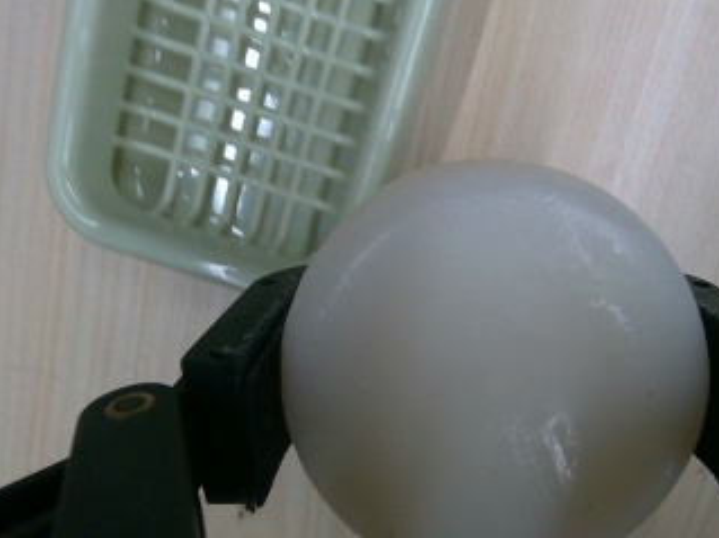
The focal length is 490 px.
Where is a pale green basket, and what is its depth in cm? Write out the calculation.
Position in the image: (237, 104)
Endpoints: (50, 141), (397, 141)
Size in pixels = 397 - 50 = 347 px
True size: about 8.8 cm
Distance = focal length * true size / size in pixels = 490 * 8.8 / 347 = 12.4 cm
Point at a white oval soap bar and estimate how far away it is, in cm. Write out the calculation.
Position in the image: (496, 352)
Endpoints: (285, 350), (704, 350)
Size in pixels = 704 - 285 = 419 px
True size: about 6.3 cm
Distance = focal length * true size / size in pixels = 490 * 6.3 / 419 = 7.4 cm
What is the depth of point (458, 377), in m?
0.068
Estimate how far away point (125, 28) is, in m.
0.126
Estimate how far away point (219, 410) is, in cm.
6.7
